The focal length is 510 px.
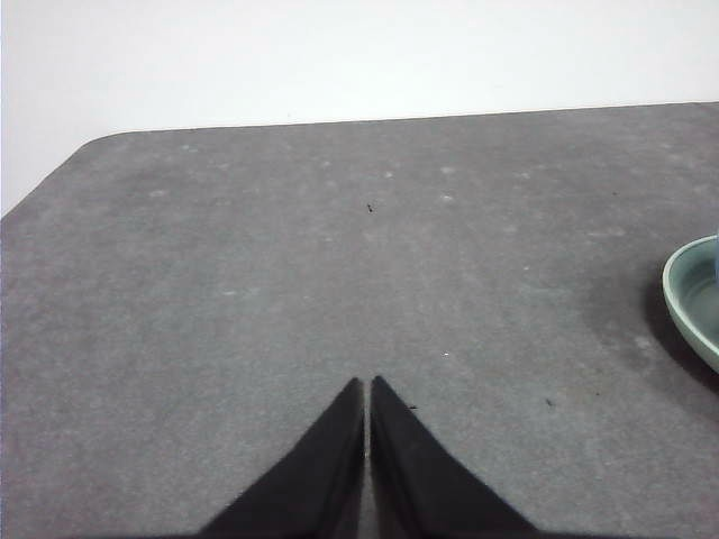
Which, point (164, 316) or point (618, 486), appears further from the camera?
point (164, 316)

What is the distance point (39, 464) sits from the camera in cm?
24.9

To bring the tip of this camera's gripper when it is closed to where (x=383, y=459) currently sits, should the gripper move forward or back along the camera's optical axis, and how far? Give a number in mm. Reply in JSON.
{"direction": "back", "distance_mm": 30}

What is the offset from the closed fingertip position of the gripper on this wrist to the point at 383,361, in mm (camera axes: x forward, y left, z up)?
(181, -8, -25)

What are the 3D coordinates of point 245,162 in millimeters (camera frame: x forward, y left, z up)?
(584, 140, 124)

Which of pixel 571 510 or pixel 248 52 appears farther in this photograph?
pixel 248 52

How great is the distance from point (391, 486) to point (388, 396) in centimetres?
2.3

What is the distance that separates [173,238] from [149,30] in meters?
0.34

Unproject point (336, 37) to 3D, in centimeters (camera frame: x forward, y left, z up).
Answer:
(64.6, 4.0, 29.4)

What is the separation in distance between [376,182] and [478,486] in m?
0.47

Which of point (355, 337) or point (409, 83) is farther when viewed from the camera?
point (409, 83)

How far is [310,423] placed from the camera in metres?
0.27

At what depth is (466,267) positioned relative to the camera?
38.8 cm

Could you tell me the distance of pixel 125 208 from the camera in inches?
19.23

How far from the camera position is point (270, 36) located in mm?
637

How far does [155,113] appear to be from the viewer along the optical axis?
2.204 feet

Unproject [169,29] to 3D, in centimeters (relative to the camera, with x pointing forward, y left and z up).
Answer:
(62.2, 24.1, 29.2)

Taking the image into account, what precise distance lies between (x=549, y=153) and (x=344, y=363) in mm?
408

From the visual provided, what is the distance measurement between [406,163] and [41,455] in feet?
1.42

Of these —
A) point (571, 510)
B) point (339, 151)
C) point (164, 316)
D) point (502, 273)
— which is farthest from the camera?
point (339, 151)

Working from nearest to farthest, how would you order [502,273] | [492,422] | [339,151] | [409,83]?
1. [492,422]
2. [502,273]
3. [339,151]
4. [409,83]

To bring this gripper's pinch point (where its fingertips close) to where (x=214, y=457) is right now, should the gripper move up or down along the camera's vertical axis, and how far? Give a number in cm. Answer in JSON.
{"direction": "down", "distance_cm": 6.2}

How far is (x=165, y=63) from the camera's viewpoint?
2.105 ft

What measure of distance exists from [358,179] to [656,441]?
14.52 inches

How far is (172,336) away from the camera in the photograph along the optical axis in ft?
1.08

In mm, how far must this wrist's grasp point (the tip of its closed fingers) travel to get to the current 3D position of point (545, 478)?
154

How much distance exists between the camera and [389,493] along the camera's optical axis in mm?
91
